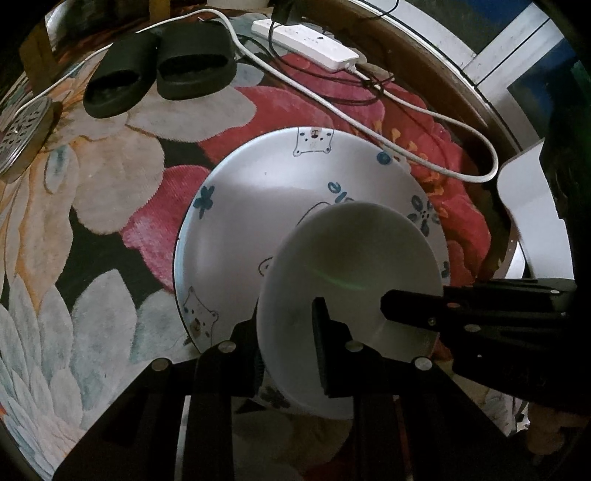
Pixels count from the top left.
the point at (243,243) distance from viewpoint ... 14.1 centimeters
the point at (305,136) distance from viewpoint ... 14.3 centimeters
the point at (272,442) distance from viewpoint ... 13.6 centimeters
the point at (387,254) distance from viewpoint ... 12.8 centimeters
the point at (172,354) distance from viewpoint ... 13.9 centimeters
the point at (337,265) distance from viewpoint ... 13.6 centimeters
